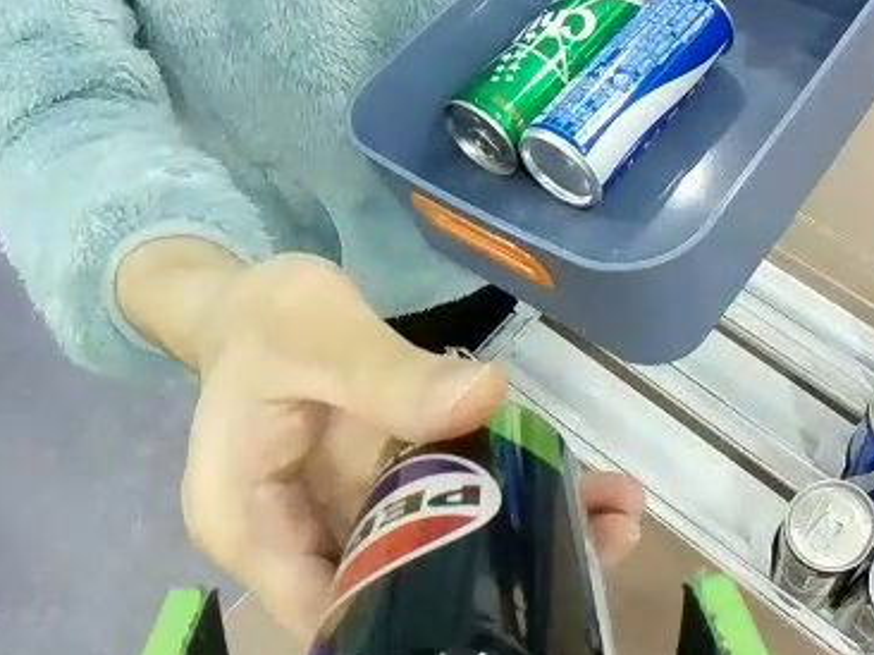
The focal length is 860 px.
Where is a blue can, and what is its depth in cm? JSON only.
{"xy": [624, 96], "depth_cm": 40.6}
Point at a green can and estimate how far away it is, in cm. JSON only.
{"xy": [490, 113], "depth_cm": 42.5}
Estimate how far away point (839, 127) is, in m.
0.379
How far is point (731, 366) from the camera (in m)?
0.610
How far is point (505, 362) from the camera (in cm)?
65.7
